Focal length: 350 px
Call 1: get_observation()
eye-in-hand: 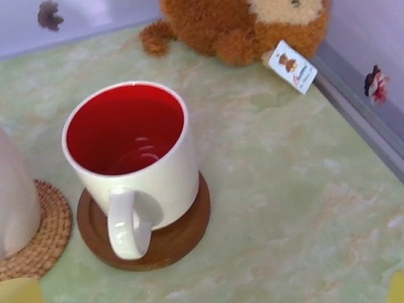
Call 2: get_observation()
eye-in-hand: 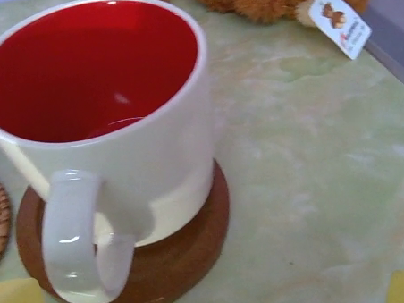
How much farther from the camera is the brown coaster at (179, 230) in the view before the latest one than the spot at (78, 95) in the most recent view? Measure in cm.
9.6 centimetres.

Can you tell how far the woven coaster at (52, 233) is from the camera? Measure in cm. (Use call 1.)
28.0 centimetres.

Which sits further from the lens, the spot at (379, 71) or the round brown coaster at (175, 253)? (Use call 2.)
The spot at (379, 71).

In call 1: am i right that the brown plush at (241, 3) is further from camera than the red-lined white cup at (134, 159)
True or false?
True.

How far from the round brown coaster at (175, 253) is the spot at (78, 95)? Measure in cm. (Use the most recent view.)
8.9 centimetres.

